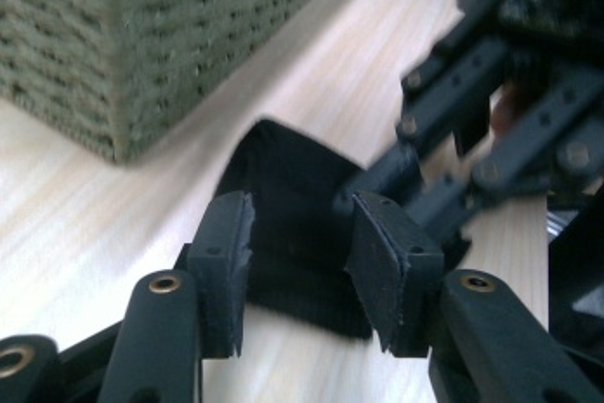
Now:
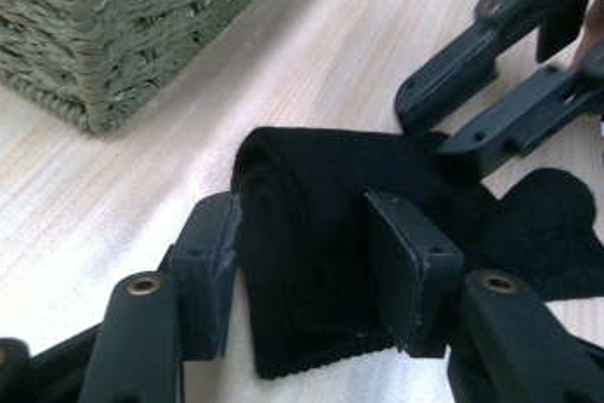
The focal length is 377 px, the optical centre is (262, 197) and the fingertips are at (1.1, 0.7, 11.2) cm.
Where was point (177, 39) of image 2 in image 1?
[185, 92]
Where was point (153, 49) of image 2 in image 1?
[166, 100]
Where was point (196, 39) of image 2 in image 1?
[200, 91]
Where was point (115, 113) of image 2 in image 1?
[135, 149]
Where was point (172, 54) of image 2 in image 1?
[180, 104]
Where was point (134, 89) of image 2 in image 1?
[150, 130]
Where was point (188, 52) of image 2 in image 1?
[192, 102]
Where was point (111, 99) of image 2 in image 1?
[133, 138]
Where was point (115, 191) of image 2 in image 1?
[133, 208]
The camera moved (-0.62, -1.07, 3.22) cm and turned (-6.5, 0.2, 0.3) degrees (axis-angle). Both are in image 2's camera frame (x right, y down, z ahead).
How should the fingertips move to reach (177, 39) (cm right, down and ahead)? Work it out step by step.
In image 1: (185, 92)
Lens distortion: small
Corrected for the turn = (185, 92) rotated by (6.5, -0.2, -0.3) degrees = (180, 45)
Disparity in y = 45 - 39 = 6 px, too small to triangulate
Estimated depth: about 13.5 cm
Right of the camera = (x - centre x) * depth / focal length = (177 - 262) * 13.5 / 377 = -3.0 cm
Down from the camera = (y - centre y) * depth / focal length = (39 - 197) * 13.5 / 377 = -5.7 cm
From the fingertips = (right, down, depth) - fingertips = (-3.0, -5.7, 13.5) - (1.1, 0.7, 11.2) = (-4.1, -6.4, 2.3) cm
Between the fingers? no
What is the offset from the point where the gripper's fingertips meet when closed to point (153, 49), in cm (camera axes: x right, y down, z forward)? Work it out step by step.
In image 1: (166, 100)
Lens distortion: small
Corrected for the turn = (166, 100) rotated by (6.5, -0.2, -0.3) degrees = (160, 53)
Disparity in x = 160 - 153 = 7 px, too small to triangulate
Estimated depth: about 12.6 cm
Right of the camera = (x - centre x) * depth / focal length = (153 - 262) * 12.6 / 377 = -3.6 cm
Down from the camera = (y - centre y) * depth / focal length = (49 - 197) * 12.6 / 377 = -4.9 cm
From the fingertips = (right, down, depth) - fingertips = (-3.6, -4.9, 12.6) - (1.1, 0.7, 11.2) = (-4.7, -5.6, 1.4) cm
Between the fingers? no
